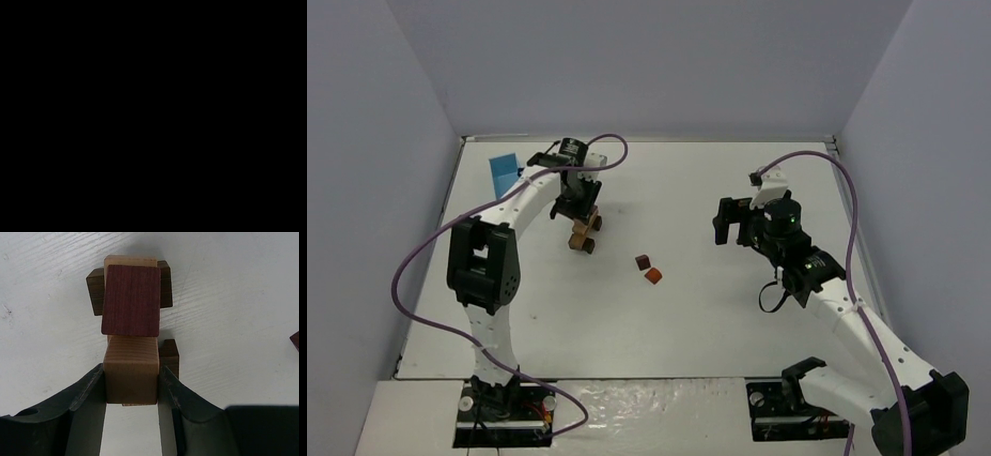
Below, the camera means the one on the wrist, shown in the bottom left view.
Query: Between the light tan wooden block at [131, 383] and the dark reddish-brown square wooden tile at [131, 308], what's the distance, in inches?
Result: 1.6 inches
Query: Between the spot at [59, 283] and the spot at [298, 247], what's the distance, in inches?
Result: 7.7 inches
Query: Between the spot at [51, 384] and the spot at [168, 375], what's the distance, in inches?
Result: 6.5 inches
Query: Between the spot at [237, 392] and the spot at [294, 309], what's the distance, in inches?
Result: 4.0 inches
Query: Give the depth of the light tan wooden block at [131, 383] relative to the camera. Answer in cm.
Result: 12.8 centimeters
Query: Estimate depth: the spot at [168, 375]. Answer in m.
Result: 0.121 meters
